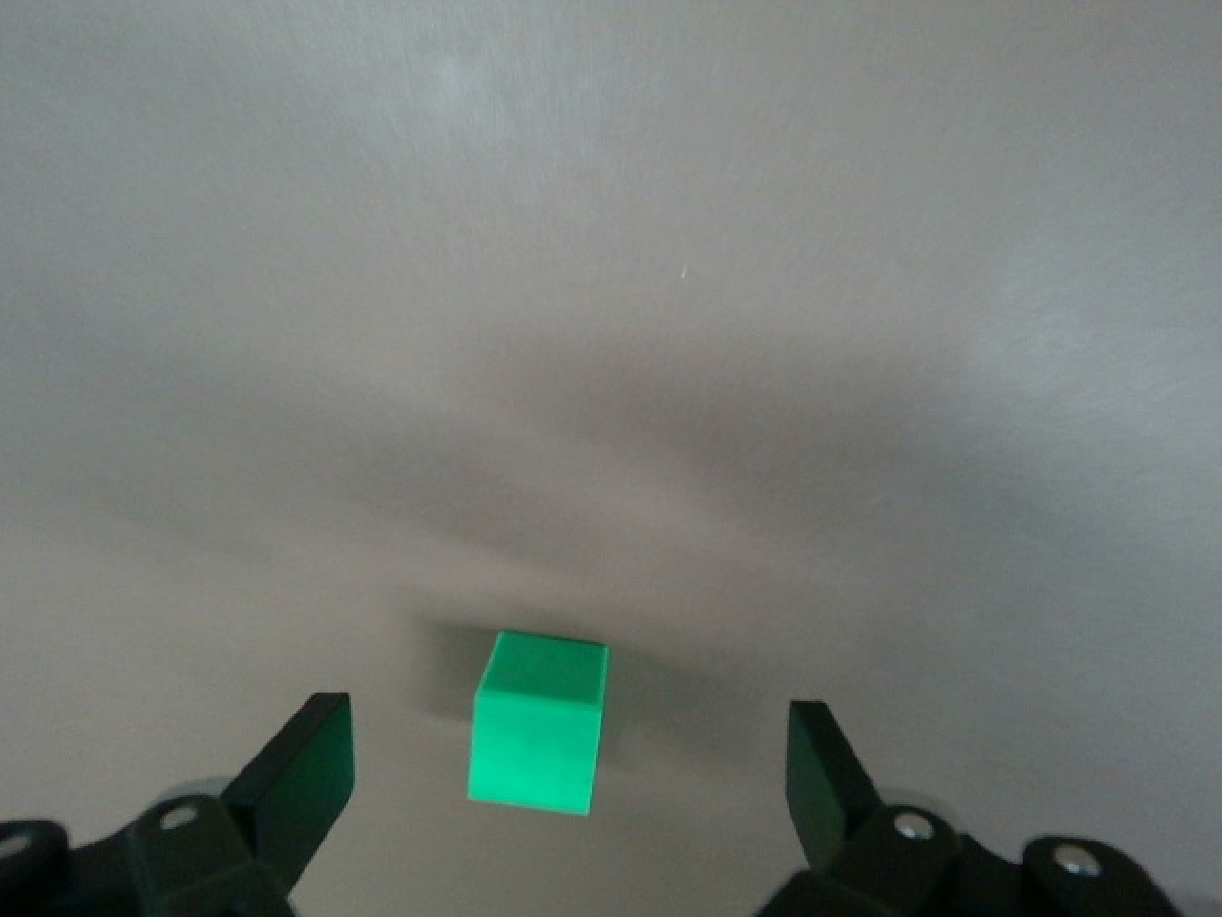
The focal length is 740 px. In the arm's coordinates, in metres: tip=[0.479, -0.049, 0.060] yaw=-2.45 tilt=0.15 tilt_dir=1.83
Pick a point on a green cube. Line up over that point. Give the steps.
Green cube: pixel (541, 692)
Spot straight below the gripper: (579, 702)
Gap right in the image ≈ -0.010 m
Gap up in the image ≈ 0.002 m
Image right, in the arm's axes = (cos(yaw), sin(yaw)) = (cos(-2.45), sin(-2.45)) = (-0.770, -0.638)
Image up, in the arm's axes = (-sin(yaw), cos(yaw)) = (0.638, -0.770)
Move = gap right × image right + gap up × image up = -0.010 × (-0.770, -0.638) + 0.002 × (0.638, -0.770) = (0.009, 0.005) m
Target = tip + move = (0.479, -0.049) + (0.009, 0.005) = (0.488, -0.044) m
Distance to move = √(0.009² + 0.005²) = 0.010 m
Lined up before moving (within 0.02 m)? 0.010 < 0.02, so yes
